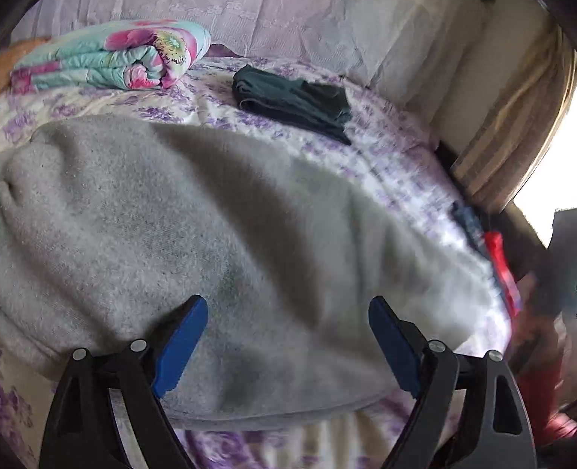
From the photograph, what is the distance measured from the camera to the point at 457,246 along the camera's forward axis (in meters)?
0.417

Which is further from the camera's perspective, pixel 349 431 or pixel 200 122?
pixel 200 122

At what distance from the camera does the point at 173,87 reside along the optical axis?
0.296m

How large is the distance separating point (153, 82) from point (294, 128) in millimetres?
279

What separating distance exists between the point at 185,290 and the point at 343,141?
473 mm

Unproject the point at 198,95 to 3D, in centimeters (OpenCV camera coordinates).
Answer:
(-16.7, -26.0, 34.9)

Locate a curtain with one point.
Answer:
[514,116]

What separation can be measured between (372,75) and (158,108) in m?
0.777

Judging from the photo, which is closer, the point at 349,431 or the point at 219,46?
the point at 349,431

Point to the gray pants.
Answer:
(199, 236)

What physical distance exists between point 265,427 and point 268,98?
1.565ft

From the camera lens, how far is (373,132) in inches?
27.18

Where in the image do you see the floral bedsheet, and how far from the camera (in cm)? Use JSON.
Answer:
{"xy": [402, 172], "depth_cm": 56.9}

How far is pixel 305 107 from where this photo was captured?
0.425 meters

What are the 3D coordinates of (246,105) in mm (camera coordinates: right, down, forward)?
(-77, -235, 369)

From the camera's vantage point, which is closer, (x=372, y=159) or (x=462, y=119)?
(x=372, y=159)

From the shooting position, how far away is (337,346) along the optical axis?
0.436 feet

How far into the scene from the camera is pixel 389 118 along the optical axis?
0.772 metres

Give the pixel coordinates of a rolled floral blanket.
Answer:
[113,60]

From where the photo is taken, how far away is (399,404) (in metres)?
0.126

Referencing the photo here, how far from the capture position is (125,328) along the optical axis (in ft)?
0.238
